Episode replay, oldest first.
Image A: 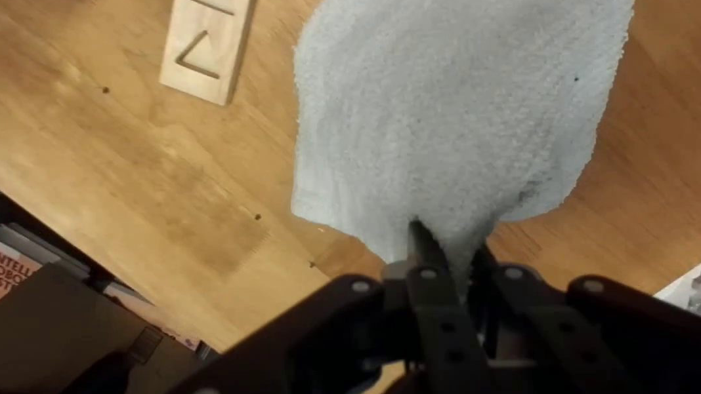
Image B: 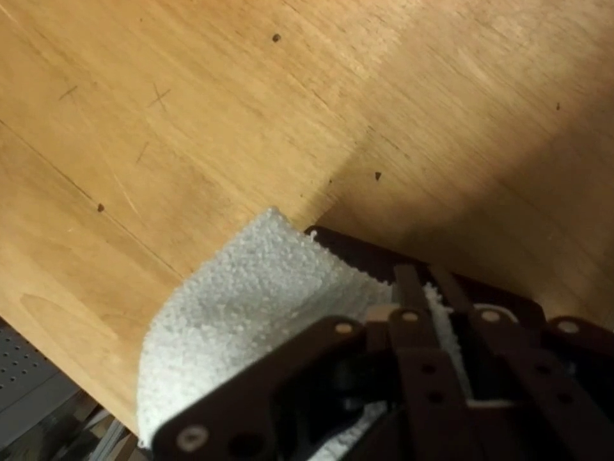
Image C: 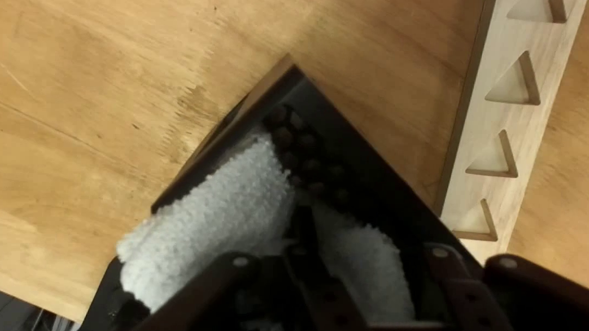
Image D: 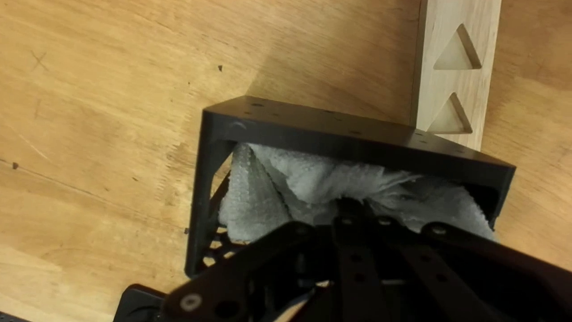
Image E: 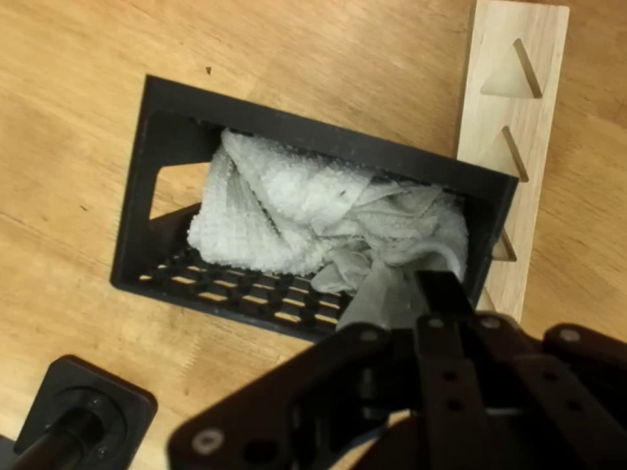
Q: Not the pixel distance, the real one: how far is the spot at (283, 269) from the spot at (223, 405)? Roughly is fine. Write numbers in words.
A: One hundred twenty-seven millimetres
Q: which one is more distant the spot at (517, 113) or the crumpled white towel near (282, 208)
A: The spot at (517, 113)
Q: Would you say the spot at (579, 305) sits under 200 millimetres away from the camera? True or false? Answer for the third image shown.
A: True
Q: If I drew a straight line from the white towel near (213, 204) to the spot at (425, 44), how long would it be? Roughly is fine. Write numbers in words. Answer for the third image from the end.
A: One hundred ninety millimetres
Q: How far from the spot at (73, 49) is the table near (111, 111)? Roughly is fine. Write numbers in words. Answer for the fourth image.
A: Fifty-three millimetres
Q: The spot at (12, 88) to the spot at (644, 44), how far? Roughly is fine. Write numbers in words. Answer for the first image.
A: Four hundred ninety-two millimetres
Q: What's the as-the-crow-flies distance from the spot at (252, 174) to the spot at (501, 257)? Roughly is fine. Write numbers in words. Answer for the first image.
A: Two hundred twenty-six millimetres
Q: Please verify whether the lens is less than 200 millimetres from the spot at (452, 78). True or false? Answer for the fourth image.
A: False
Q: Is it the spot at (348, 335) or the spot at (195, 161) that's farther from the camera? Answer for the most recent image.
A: The spot at (195, 161)
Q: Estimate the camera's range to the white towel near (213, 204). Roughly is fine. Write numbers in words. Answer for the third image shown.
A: One hundred thirty-four millimetres
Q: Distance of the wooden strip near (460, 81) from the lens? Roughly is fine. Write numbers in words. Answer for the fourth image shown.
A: Two hundred forty-five millimetres
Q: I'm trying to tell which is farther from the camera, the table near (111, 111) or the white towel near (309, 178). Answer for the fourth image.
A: The table
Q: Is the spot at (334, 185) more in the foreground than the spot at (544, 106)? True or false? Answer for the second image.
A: False
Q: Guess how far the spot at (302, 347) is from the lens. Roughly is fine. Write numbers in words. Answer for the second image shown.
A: One hundred twelve millimetres
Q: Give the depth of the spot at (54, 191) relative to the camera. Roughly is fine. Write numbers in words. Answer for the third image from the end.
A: Two hundred eighty-two millimetres
